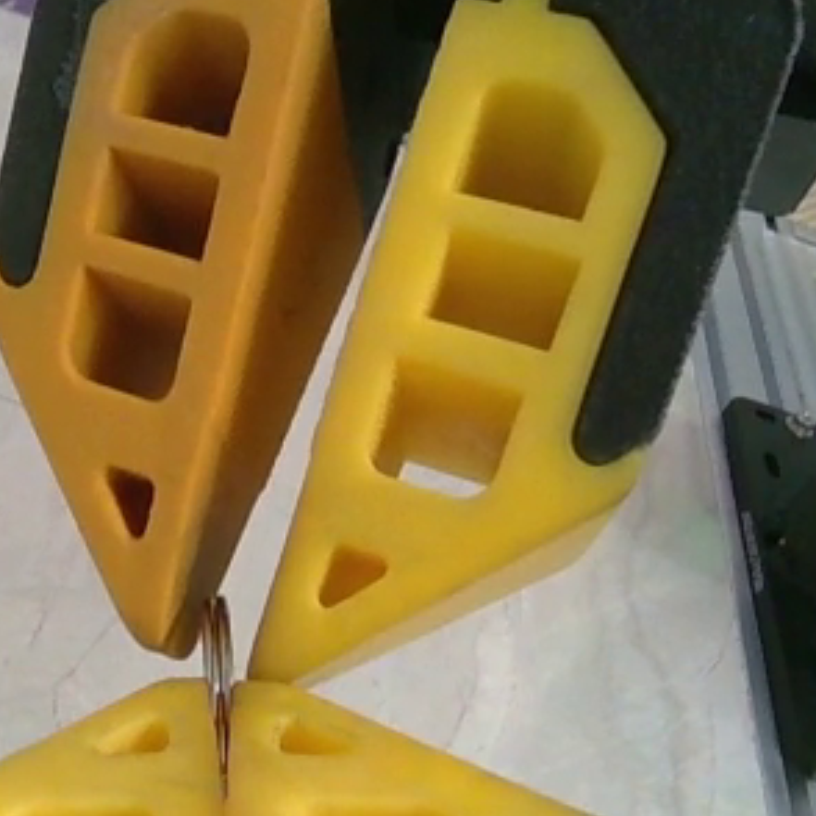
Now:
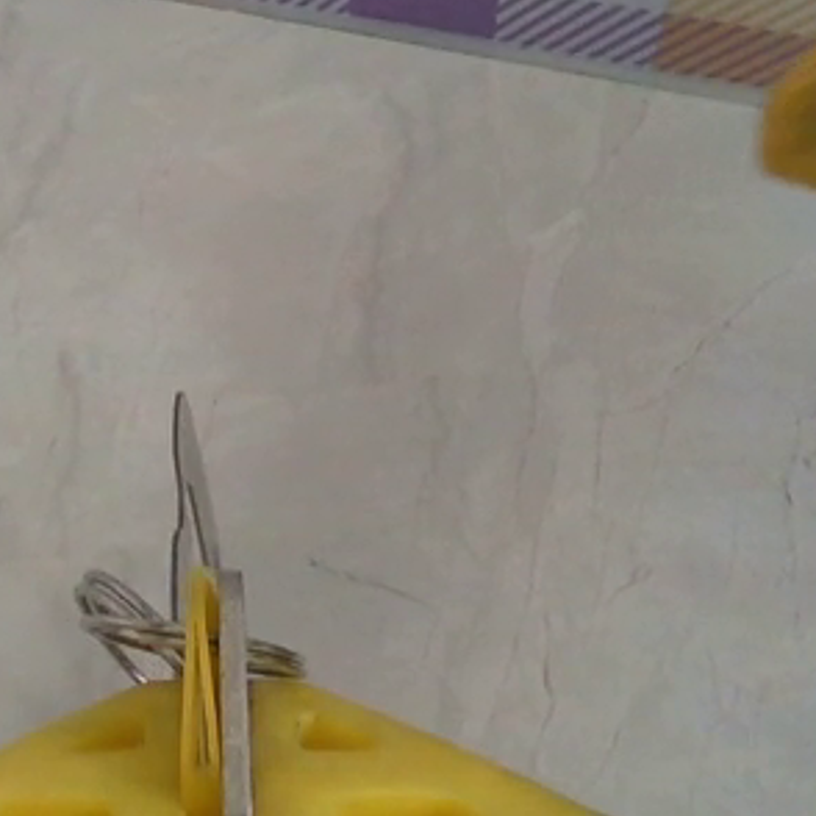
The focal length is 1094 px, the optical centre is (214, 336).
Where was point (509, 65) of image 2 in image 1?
hidden
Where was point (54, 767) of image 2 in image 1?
on the gripper
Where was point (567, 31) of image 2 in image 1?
hidden
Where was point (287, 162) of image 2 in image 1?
out of view
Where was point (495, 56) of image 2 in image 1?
hidden
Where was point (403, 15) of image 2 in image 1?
hidden
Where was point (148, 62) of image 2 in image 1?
out of view
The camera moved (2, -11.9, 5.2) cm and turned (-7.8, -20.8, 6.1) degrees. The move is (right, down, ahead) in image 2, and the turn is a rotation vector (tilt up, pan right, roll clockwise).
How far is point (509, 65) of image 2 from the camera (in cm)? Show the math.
Same point in image 1: hidden, so can't triangulate
Depth by eye: about 54.4 cm
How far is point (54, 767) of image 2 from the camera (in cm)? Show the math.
Same point in image 1: it moves with the camera, so can't triangulate
Depth by eye: about 7.5 cm
